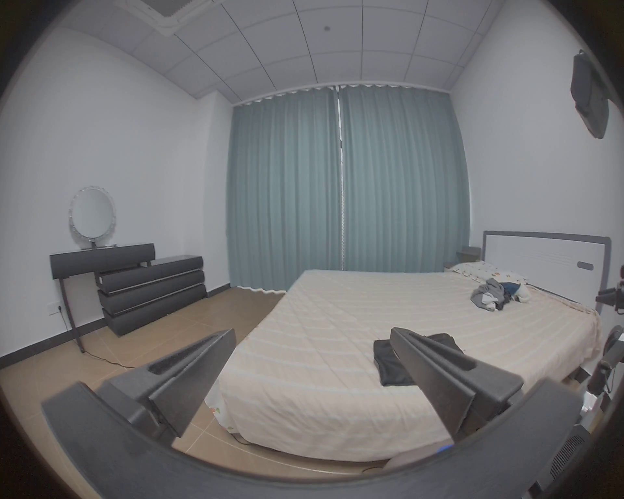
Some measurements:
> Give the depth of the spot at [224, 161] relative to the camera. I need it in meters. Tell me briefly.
The range from the camera to the spot at [224, 161] is 2.1 metres.
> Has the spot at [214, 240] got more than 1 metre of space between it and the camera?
Yes.
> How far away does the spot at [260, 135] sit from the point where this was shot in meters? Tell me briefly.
From the lens, the spot at [260, 135] is about 2.1 metres away.
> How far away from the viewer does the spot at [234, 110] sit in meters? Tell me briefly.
Measured from the camera, the spot at [234, 110] is 2.1 metres away.
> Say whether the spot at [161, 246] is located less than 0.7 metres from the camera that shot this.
No.
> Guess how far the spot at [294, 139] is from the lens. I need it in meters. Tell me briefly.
The z-distance from the camera to the spot at [294, 139] is 2.0 metres.
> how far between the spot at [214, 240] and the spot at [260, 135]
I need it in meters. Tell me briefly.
Between the spot at [214, 240] and the spot at [260, 135], the distance is 1.6 metres.
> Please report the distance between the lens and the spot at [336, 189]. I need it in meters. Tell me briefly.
The spot at [336, 189] lies at roughly 2.0 metres from the camera.
